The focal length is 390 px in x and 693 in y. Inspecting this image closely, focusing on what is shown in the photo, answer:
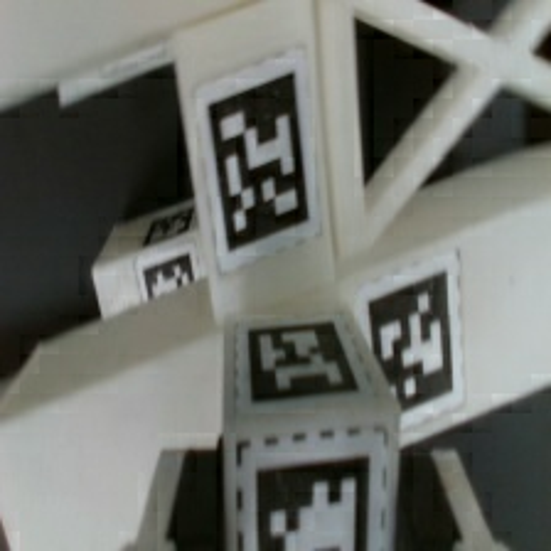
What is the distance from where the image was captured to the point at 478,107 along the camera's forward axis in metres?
0.104

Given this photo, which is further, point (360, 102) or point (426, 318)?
point (360, 102)

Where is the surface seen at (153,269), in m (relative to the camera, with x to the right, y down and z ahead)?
(-0.055, 0.000, 0.171)

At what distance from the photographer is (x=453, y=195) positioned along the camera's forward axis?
0.116m

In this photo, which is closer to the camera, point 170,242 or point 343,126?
point 343,126

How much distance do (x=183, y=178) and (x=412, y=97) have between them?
11.4cm

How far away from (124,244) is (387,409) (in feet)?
0.479

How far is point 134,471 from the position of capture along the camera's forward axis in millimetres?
103

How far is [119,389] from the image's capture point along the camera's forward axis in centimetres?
9.9

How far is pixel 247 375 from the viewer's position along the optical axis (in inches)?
2.80

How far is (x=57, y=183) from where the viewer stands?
189mm

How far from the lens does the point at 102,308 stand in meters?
0.172

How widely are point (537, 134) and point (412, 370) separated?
14.0 centimetres

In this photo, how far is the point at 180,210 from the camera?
190 mm

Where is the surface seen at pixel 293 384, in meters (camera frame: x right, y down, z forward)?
(0.003, 0.011, 0.069)

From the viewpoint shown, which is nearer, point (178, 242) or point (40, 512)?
point (40, 512)

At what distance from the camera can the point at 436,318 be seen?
0.336 feet

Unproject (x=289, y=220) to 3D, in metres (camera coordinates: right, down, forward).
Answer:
(0.002, -0.007, 0.096)

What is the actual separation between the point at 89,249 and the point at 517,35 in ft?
0.606

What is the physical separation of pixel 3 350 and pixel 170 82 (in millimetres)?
118

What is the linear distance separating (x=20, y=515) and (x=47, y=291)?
0.363ft
